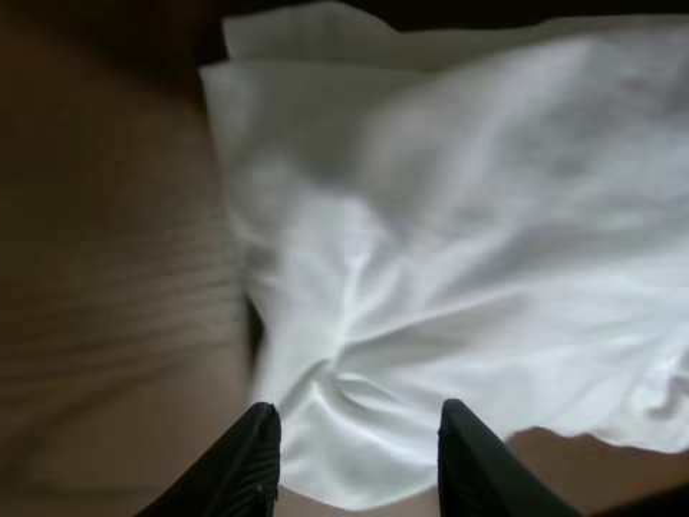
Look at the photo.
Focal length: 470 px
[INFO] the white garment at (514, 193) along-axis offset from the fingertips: 9.5 centimeters.
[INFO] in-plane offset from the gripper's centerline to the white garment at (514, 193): Right 6.2 centimeters, then up 1.9 centimeters.
